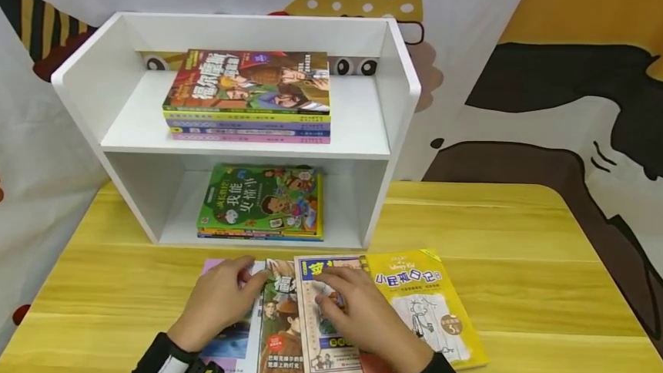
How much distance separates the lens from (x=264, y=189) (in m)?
0.710

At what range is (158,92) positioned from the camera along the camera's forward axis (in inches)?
20.46

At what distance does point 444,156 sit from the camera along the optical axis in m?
0.756

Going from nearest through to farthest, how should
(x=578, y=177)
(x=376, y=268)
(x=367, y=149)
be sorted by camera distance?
1. (x=367, y=149)
2. (x=376, y=268)
3. (x=578, y=177)

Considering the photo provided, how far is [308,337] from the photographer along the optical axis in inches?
22.45

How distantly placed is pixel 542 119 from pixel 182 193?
725 mm

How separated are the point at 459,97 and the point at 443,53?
4.33 inches

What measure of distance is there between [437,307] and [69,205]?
0.702m

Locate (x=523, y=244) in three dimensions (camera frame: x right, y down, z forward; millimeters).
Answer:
(366, 121, 740)

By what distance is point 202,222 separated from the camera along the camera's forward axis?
0.646 metres

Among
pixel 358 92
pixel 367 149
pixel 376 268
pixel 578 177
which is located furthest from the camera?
pixel 578 177

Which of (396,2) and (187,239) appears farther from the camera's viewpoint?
(187,239)

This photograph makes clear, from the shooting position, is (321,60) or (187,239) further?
(187,239)

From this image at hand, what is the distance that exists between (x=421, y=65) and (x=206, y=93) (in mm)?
334

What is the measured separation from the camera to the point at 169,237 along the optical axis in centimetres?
66.5

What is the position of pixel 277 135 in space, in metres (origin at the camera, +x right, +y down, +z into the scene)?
(-0.070, -0.073, 0.458)

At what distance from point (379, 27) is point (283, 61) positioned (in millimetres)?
153

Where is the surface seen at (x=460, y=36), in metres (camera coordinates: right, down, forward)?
(0.185, -0.240, 0.523)

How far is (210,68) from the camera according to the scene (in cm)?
46.6

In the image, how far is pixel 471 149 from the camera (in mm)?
752

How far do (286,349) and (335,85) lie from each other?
0.461 meters

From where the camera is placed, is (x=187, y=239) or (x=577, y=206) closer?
(x=187, y=239)

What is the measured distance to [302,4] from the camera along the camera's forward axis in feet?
1.595
